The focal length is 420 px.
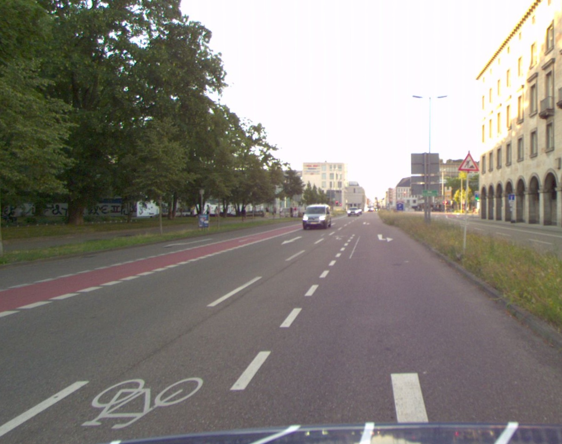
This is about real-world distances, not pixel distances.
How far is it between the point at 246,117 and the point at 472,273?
2334 inches

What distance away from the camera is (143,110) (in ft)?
99.3

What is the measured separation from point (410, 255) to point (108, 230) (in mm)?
22042

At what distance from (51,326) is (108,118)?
825 inches

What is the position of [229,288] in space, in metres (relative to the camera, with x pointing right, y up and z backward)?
(-0.98, -1.42, -9.58)

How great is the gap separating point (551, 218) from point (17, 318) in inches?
1450

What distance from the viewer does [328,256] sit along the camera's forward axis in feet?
48.0

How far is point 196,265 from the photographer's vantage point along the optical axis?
13812mm

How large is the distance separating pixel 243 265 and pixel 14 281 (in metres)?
5.58

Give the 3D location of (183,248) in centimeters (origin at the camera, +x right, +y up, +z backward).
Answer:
(-409, -117, -2041)

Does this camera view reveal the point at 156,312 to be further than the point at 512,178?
No

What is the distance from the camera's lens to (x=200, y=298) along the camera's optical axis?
8739 mm

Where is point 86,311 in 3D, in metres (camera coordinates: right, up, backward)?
(-3.23, -1.54, -8.30)

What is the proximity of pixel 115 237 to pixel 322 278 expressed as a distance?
19.6m

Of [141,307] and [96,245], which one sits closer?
[141,307]

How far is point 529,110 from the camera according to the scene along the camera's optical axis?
118ft

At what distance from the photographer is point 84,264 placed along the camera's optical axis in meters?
15.9

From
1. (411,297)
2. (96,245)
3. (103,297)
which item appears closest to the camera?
(411,297)

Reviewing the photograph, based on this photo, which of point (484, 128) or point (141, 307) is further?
point (484, 128)

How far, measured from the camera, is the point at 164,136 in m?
26.5

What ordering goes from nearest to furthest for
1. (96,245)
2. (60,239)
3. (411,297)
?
(411,297), (96,245), (60,239)

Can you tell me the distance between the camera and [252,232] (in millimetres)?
31783

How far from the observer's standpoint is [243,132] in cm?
6089
